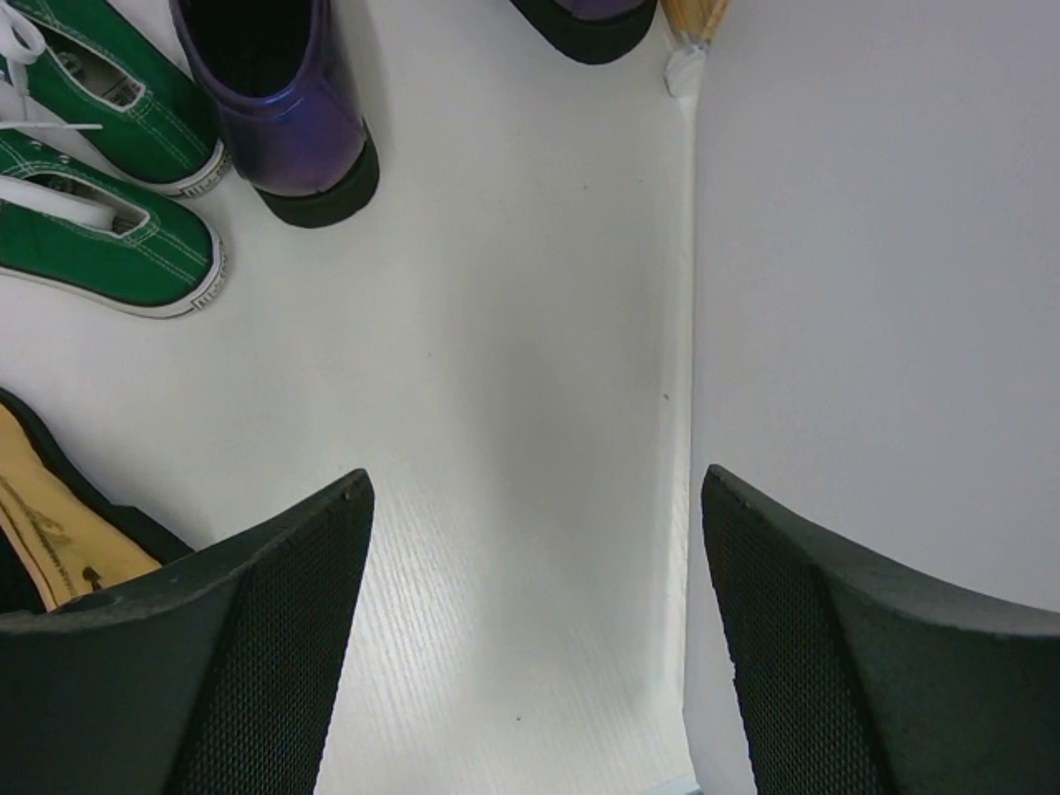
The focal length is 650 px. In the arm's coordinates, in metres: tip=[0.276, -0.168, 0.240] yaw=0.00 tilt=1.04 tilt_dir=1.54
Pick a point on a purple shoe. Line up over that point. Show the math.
Purple shoe: pixel (267, 58)
Where the gripper would land: (512, 496)
Offset right in the picture ≈ -0.123 m
Offset up in the picture ≈ 0.210 m
Picture right, in the arm's axes = (cos(yaw), sin(yaw)) = (cos(0.00), sin(0.00)) = (1.000, 0.000)
Picture up, in the arm's axes = (-sin(yaw), cos(yaw)) = (0.000, 1.000)
Move = offset right × picture right + offset up × picture up = -0.123 × (1.000, 0.000) + 0.210 × (0.000, 1.000) = (-0.123, 0.210) m
New position = tip + move = (0.276, -0.168) + (-0.123, 0.210) = (0.153, 0.042) m
Length of the move = √((-0.123)² + 0.210²) = 0.243 m
Already lined up (within 0.02 m)? 0.243 ≥ 0.02, so no
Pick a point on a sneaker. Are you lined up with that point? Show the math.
Sneaker: pixel (83, 232)
Where the gripper would land: (512, 496)
Offset right in the picture ≈ -0.219 m
Offset up in the picture ≈ 0.130 m
Picture right, in the arm's axes = (cos(yaw), sin(yaw)) = (cos(0.00), sin(0.00)) = (1.000, 0.000)
Picture up, in the arm's axes = (-sin(yaw), cos(yaw)) = (0.000, 1.000)
Move = offset right × picture right + offset up × picture up = -0.219 × (1.000, 0.000) + 0.130 × (0.000, 1.000) = (-0.219, 0.130) m
New position = tip + move = (0.276, -0.168) + (-0.219, 0.130) = (0.057, -0.038) m
Length of the move = √((-0.219)² + 0.130²) = 0.255 m
Lined up (within 0.02 m)? 0.255 ≥ 0.02, so no
